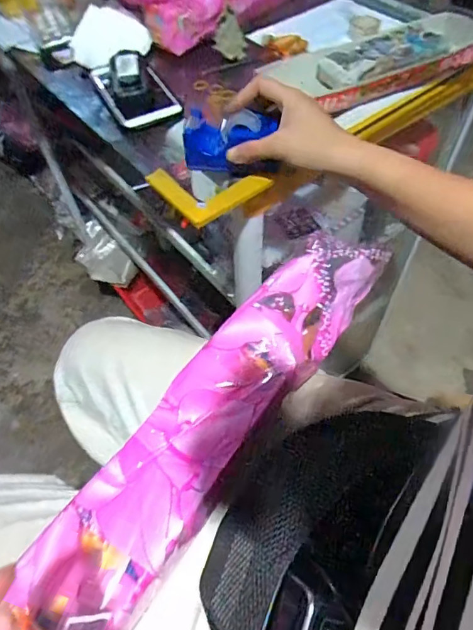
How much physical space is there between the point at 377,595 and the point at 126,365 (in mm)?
360

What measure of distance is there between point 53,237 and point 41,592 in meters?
1.748

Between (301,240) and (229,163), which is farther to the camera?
(301,240)

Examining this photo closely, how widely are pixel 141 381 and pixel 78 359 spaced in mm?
116

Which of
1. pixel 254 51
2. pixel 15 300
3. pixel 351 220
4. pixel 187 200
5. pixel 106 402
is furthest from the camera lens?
pixel 15 300

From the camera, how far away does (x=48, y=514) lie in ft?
1.434

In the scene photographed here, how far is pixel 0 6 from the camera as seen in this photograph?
0.719m

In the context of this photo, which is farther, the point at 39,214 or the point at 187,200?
the point at 39,214

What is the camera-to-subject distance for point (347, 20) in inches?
25.83

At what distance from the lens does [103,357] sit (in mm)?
528

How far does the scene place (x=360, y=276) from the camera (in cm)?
50.7

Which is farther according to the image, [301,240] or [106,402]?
[301,240]

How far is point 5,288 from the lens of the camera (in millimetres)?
1908

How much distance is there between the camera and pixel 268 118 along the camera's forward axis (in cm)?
46.3

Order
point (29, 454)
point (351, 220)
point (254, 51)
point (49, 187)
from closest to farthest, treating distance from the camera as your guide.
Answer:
1. point (254, 51)
2. point (351, 220)
3. point (29, 454)
4. point (49, 187)

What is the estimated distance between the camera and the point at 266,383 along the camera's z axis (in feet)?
1.214

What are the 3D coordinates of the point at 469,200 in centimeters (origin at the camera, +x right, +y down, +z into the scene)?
(20.1, -9.8, 38.1)

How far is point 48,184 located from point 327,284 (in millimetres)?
1864

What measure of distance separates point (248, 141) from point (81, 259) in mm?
1208

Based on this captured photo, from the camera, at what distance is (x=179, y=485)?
1.094ft

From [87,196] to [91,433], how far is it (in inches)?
42.32

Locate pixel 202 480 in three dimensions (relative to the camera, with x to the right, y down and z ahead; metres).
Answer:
(-0.026, 0.125, 0.334)

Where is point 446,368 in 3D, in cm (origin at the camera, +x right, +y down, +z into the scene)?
(67.4, 17.2, 141.8)
